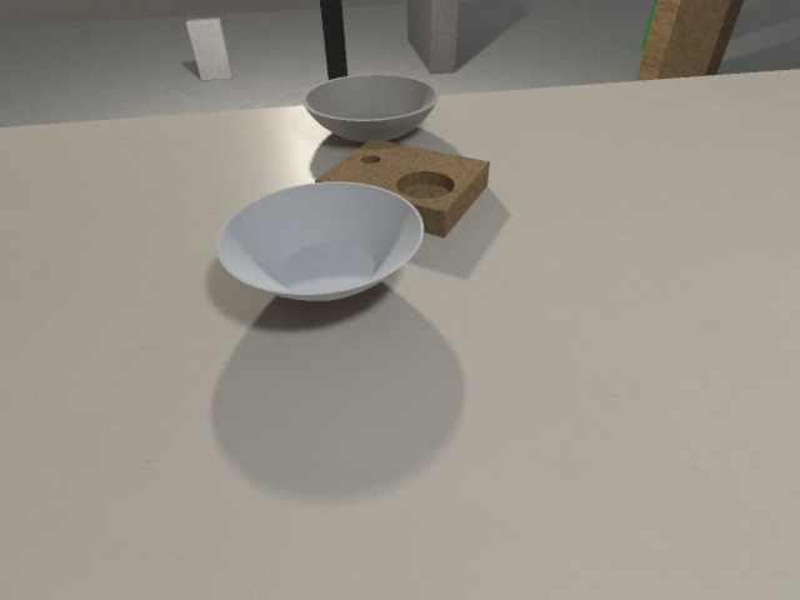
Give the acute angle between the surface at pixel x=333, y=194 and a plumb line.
~41°
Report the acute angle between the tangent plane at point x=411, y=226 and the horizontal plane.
~50°
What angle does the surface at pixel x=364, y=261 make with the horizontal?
~0°
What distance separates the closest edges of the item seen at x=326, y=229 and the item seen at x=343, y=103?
~89 millimetres
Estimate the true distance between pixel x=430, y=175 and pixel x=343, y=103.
~149 millimetres
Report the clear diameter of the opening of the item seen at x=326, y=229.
~91 millimetres
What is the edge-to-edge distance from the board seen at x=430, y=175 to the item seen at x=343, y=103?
~9 millimetres
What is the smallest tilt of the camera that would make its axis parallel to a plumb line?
~50°
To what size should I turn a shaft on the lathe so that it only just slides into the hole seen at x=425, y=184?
~33 millimetres
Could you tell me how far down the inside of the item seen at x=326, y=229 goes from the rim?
~22 millimetres
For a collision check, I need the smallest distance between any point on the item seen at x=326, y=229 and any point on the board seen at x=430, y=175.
~16 millimetres
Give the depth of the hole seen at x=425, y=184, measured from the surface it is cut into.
~8 millimetres
